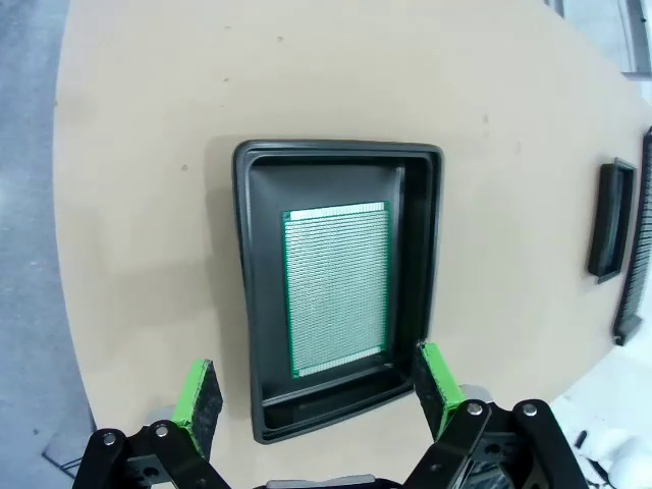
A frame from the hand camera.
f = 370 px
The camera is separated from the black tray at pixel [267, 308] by 226 mm.
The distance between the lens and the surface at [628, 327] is 609 mm.
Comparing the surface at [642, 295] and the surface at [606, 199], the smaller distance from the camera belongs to the surface at [606, 199].
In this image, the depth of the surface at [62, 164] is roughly 152 mm.
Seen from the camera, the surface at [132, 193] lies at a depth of 174 mm.
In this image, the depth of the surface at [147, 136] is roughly 171 mm.
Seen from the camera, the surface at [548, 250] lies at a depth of 378 mm.
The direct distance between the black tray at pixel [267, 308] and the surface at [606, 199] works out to 485 mm.
